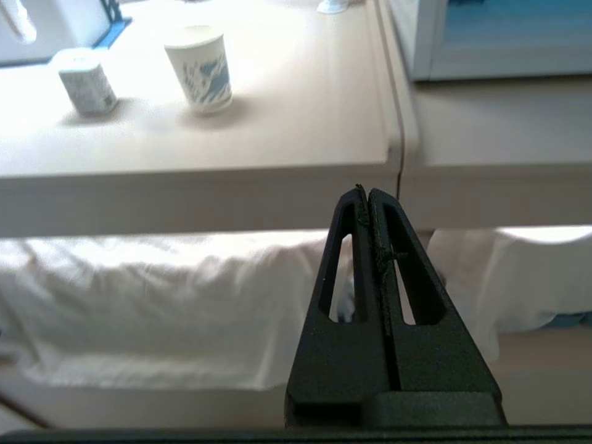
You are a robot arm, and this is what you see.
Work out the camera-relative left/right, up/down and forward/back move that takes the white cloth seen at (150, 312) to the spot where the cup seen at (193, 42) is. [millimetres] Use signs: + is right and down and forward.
200, -362, -335
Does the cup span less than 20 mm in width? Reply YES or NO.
NO
